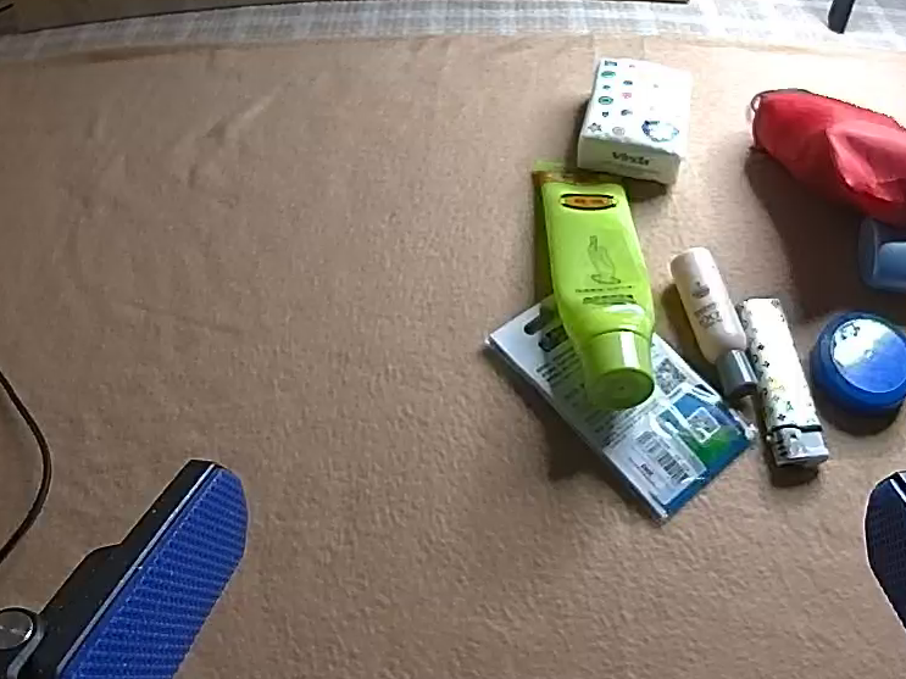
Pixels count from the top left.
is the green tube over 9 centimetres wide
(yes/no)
no
